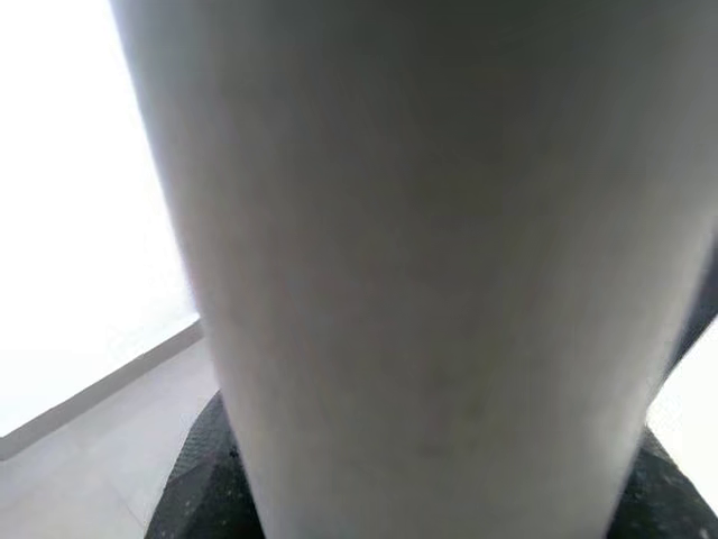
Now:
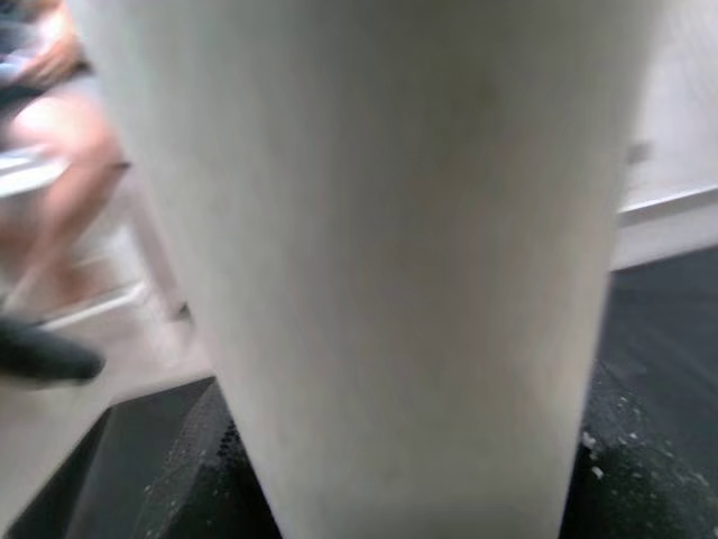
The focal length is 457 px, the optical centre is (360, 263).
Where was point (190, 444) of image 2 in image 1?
on the gripper
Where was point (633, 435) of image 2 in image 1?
moved
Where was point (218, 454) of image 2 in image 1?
on the gripper
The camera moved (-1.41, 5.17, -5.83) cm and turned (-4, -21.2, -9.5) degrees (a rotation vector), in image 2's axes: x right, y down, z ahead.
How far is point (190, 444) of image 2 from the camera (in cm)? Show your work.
Match in image 1: it moves with the camera, so can't triangulate
Depth ≈ 6.7 cm
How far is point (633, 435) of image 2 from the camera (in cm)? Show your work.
Match in image 1: it moved, so can't triangulate
Depth ≈ 6.3 cm
